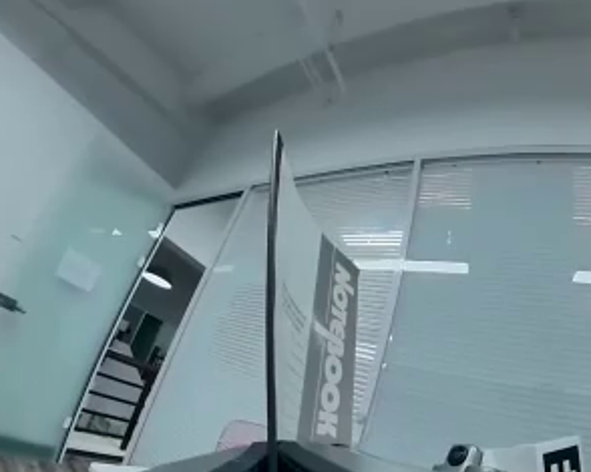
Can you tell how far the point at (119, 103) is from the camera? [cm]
~211.4 cm

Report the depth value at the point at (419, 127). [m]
~1.507 m

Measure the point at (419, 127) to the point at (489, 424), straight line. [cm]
~135.3 cm

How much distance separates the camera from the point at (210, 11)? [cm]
~194.5 cm

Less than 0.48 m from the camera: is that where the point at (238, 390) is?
nope

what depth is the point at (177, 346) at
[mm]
~1455 mm

